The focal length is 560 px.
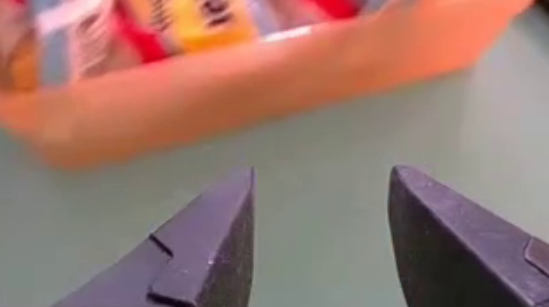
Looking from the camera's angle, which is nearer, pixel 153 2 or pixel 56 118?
pixel 56 118

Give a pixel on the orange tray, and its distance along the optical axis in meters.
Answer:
[251,84], 0.235 meters

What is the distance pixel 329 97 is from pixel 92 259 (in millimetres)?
129

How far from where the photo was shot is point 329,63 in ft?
0.798

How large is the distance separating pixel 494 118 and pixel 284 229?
0.411 feet

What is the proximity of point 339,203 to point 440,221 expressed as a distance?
0.558 feet

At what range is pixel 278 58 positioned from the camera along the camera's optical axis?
0.733 feet

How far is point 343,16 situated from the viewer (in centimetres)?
24.4

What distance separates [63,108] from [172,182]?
0.063 meters

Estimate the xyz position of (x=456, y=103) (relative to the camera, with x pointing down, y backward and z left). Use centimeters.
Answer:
(-2.6, -28.9, -9.3)

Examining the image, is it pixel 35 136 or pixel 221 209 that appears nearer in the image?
pixel 221 209

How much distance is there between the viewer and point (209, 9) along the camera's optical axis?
0.791 feet

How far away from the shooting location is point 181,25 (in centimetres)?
24.0

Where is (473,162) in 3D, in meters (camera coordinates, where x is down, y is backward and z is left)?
(0.004, -0.271, -0.095)

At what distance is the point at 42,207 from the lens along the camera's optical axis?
0.783ft

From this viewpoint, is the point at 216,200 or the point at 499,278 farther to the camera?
the point at 216,200

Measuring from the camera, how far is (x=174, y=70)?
20.4 cm

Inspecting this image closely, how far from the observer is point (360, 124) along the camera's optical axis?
27.6 cm
